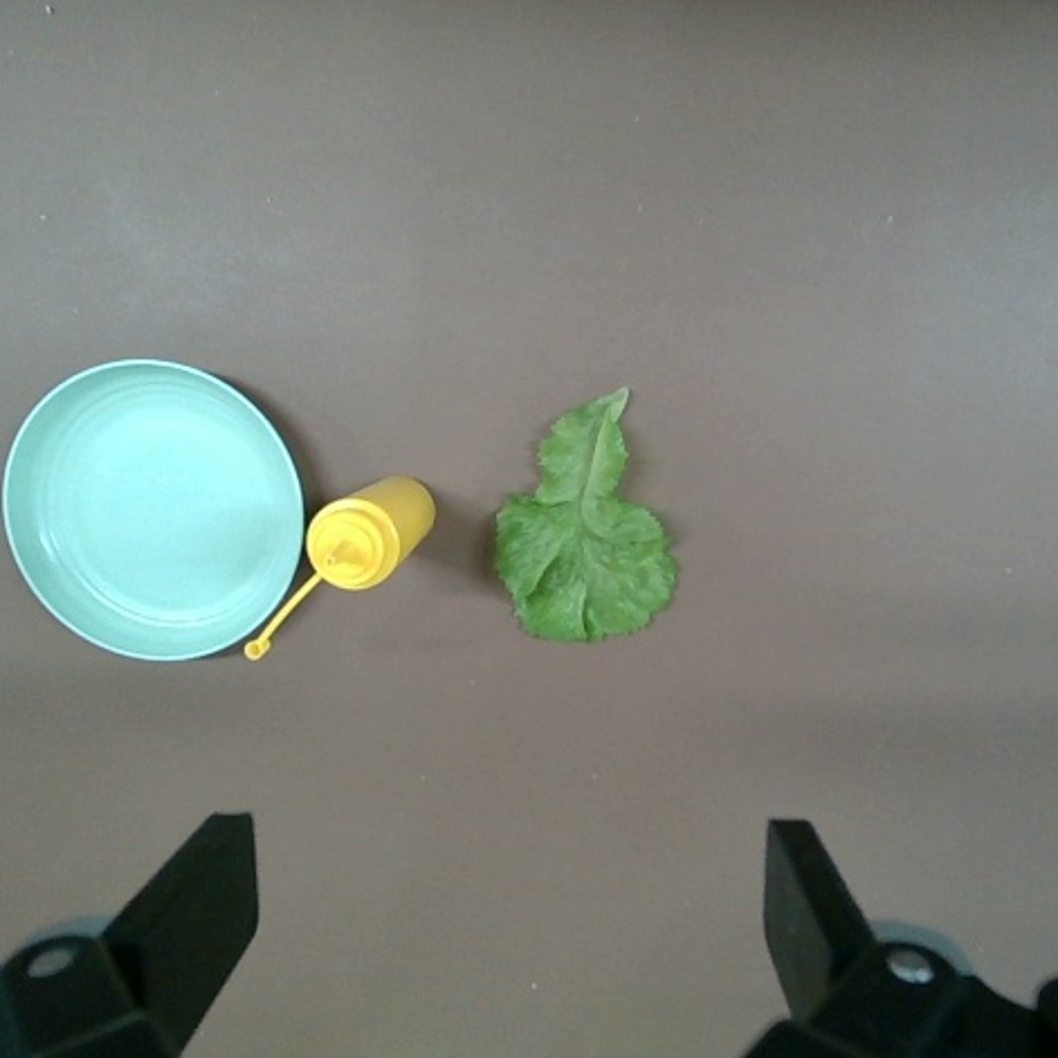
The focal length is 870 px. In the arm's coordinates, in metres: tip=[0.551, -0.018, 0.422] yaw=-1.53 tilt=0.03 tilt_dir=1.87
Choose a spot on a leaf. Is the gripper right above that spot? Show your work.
Leaf: pixel (587, 569)
Where the gripper would land: (571, 536)
Offset right in the image ≈ 0.010 m
Offset up in the image ≈ -0.022 m
Image right, in the arm's axes = (cos(yaw), sin(yaw)) = (cos(-1.53), sin(-1.53)) = (0.041, -0.999)
Image up, in the arm's axes = (-sin(yaw), cos(yaw)) = (0.999, 0.041)
Move = offset right × image right + offset up × image up = 0.010 × (0.041, -0.999) + (-0.022) × (0.999, 0.041) = (-0.022, -0.011) m
Goal = tip + move = (0.551, -0.018) + (-0.022, -0.011) = (0.529, -0.029) m
Length of the move = √((-0.022)² + (-0.011)²) = 0.025 m
Lined up (within 0.02 m)? 0.025 ≥ 0.02, so no
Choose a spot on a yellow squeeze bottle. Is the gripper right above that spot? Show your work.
Yellow squeeze bottle: pixel (369, 531)
Where the gripper would land: (571, 536)
Offset right in the image ≈ -0.097 m
Offset up in the image ≈ 0.023 m
Image right, in the arm's axes = (cos(yaw), sin(yaw)) = (cos(-1.53), sin(-1.53)) = (0.041, -0.999)
Image up, in the arm's axes = (-sin(yaw), cos(yaw)) = (0.999, 0.041)
Move = offset right × image right + offset up × image up = -0.097 × (0.041, -0.999) + 0.023 × (0.999, 0.041) = (0.019, 0.098) m
Goal = tip + move = (0.551, -0.018) + (0.019, 0.098) = (0.570, 0.080) m
Length of the move = √(0.019² + 0.098²) = 0.100 m
Lined up (within 0.02 m)? 0.100 ≥ 0.02, so no
